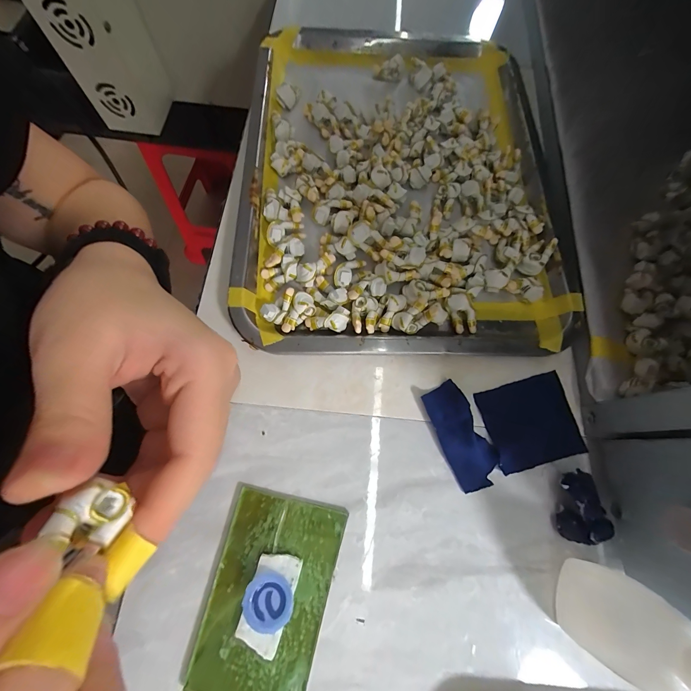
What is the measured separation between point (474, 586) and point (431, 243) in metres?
0.236

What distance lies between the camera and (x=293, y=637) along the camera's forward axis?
6.82 inches

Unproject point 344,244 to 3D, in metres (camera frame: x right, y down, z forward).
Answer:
(0.000, -0.077, 0.238)

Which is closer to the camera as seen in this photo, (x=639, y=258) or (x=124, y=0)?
(x=639, y=258)

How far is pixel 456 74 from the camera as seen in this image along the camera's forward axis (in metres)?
0.323

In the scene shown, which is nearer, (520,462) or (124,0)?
(520,462)

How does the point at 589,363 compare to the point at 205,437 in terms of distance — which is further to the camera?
the point at 589,363

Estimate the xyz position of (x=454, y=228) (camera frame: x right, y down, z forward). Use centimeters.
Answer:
(8.8, -9.4, 25.1)

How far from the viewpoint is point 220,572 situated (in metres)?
0.182

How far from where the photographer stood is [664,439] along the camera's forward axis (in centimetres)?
17.0

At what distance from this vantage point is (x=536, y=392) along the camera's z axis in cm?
23.1

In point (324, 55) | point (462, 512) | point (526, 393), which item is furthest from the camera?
point (324, 55)

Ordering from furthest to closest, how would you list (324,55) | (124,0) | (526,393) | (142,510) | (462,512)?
(124,0), (324,55), (526,393), (462,512), (142,510)

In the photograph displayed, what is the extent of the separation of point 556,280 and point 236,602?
12.59 inches

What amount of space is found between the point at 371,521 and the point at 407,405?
78mm

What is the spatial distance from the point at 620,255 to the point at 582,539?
21.5cm

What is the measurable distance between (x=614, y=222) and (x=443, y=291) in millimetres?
171

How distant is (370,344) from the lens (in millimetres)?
217

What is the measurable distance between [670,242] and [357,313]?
249 mm

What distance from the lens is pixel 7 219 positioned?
0.726 feet

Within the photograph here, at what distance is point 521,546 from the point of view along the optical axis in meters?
0.197

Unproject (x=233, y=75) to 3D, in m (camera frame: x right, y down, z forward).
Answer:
(-0.176, -0.424, 0.488)

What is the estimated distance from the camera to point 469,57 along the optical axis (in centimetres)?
33.2
